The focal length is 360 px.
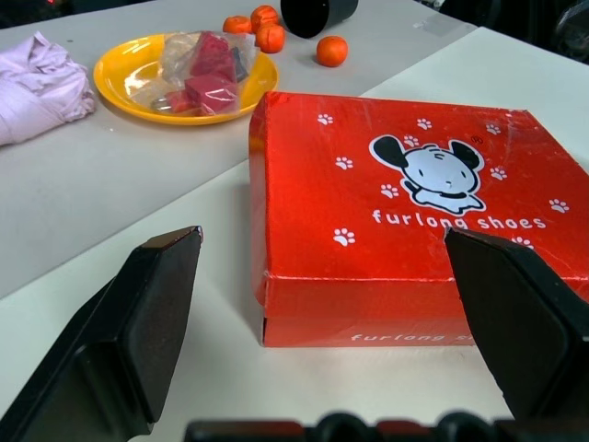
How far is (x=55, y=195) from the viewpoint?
28.3 centimetres

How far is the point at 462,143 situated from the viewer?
0.231 metres

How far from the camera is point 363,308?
0.175 meters

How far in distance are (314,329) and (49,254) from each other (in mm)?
189

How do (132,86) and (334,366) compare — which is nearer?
(334,366)

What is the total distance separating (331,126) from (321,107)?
21 millimetres

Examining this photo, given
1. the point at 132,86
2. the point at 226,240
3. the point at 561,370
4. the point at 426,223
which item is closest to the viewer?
the point at 561,370

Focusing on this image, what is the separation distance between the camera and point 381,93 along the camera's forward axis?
0.447m

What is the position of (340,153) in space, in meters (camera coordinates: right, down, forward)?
(0.027, -0.040, 0.211)

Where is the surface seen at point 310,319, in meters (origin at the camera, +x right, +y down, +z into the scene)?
(0.008, 0.049, 0.183)

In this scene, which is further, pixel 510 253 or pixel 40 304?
pixel 40 304

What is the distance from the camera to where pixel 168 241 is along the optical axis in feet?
0.277

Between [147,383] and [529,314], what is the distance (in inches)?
2.88

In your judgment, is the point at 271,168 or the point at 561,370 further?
the point at 271,168

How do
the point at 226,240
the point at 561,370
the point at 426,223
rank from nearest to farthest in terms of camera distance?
the point at 561,370 → the point at 426,223 → the point at 226,240

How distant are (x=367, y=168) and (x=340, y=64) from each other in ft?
1.108

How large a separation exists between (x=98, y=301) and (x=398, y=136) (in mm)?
202

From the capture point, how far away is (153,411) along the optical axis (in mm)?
69

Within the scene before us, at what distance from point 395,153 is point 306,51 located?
35.3cm

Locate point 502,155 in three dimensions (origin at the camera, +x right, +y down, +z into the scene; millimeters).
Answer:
(131, -42, 227)

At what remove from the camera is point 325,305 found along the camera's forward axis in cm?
17.1

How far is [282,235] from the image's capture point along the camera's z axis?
0.168m

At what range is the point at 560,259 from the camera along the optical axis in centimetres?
17.7
